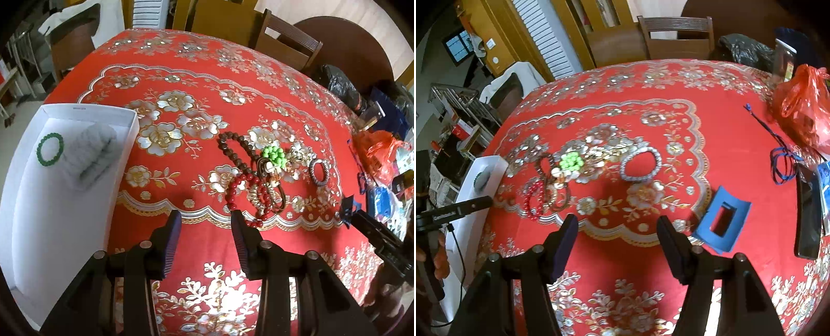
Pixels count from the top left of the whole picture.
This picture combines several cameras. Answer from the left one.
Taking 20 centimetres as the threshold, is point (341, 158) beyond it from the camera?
Yes.
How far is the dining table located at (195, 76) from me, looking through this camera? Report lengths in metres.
0.281 metres.
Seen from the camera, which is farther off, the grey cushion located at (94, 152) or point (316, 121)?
Point (316, 121).
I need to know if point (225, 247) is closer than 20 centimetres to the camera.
Yes.
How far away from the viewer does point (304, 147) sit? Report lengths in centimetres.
27.8 centimetres.
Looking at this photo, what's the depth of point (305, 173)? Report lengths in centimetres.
25.0 centimetres.
